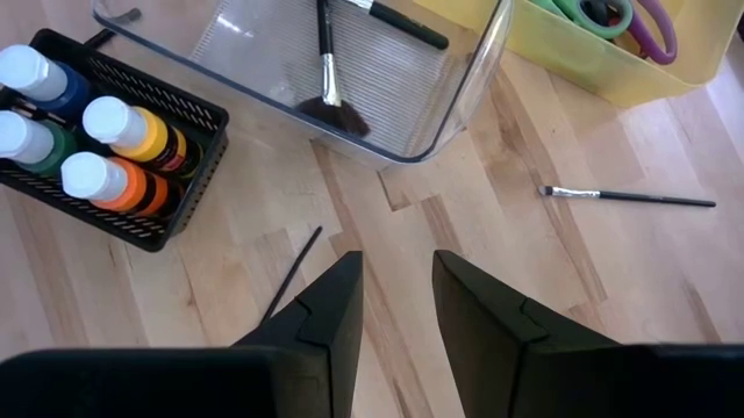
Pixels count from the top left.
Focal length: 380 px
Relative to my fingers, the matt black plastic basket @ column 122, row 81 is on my left.
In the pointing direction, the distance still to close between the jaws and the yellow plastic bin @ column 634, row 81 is 21 centimeters.
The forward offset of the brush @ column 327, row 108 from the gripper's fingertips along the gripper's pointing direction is 24 centimeters.
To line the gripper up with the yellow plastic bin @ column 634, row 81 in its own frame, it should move 19 centimeters to the right and 4 centimeters up.
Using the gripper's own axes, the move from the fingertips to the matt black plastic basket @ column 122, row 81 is 20 centimeters to the left, 5 centimeters up and 20 centimeters forward.
